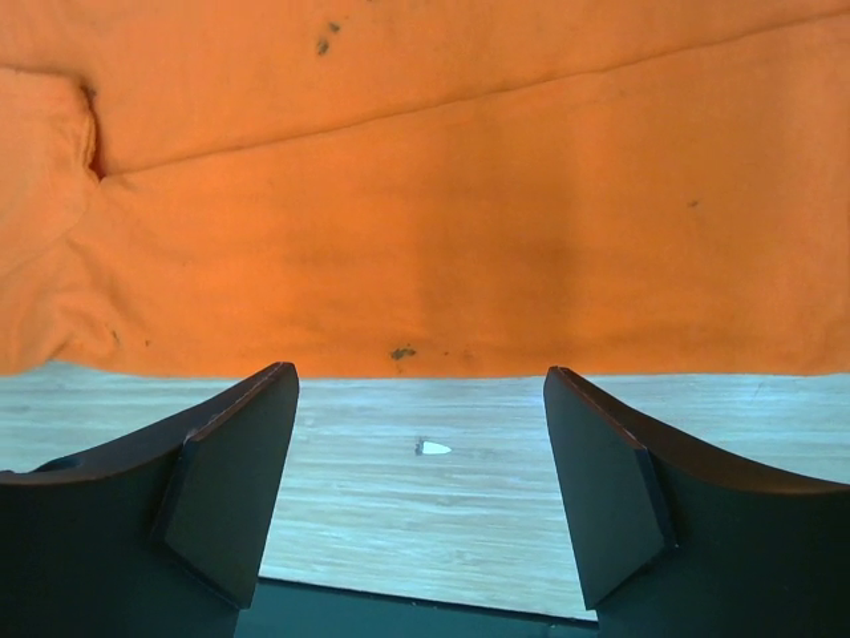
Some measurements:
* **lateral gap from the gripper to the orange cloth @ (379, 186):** 2 cm left
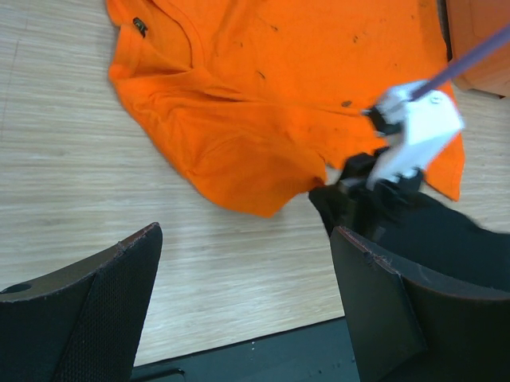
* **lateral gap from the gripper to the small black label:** 13 cm left
